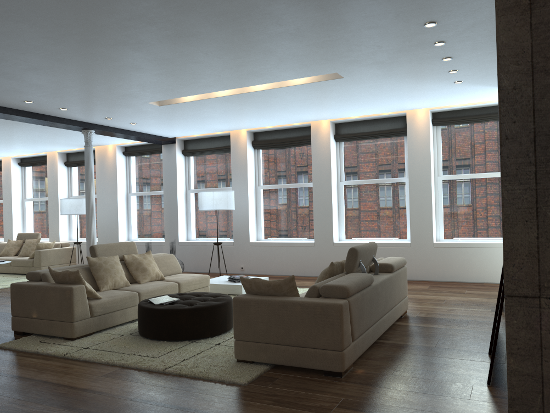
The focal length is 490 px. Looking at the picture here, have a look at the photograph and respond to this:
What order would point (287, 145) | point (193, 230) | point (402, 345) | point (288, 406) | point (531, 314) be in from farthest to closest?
point (193, 230) → point (287, 145) → point (402, 345) → point (288, 406) → point (531, 314)

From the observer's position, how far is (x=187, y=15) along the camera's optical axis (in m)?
4.11

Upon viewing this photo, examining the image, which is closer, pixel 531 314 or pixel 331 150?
pixel 531 314

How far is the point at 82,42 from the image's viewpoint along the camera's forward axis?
185 inches

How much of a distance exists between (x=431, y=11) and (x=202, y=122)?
5.58 m

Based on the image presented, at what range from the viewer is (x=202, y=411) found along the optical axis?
326 cm

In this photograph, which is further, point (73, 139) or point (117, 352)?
point (73, 139)

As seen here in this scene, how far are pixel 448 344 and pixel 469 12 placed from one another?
3029mm

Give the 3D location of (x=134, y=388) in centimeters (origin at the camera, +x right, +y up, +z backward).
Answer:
(-108, -139, -373)

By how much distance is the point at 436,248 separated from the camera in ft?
27.8

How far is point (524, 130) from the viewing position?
160 cm

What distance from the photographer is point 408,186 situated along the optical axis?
901cm

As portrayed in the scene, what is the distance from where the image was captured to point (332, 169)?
9.41m

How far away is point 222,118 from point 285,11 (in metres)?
4.72

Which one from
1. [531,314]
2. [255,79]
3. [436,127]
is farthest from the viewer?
[436,127]

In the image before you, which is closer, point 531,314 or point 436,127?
point 531,314

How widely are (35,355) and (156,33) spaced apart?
3.27 metres

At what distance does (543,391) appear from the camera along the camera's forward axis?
5.17 ft

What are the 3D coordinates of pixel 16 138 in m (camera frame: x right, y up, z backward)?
(-5.41, 1.43, -10.20)

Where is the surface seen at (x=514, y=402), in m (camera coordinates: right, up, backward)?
(0.80, -0.65, -1.61)

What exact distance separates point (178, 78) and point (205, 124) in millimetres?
3291

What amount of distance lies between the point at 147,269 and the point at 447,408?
4.55 meters

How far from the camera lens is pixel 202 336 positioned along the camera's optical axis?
501 centimetres
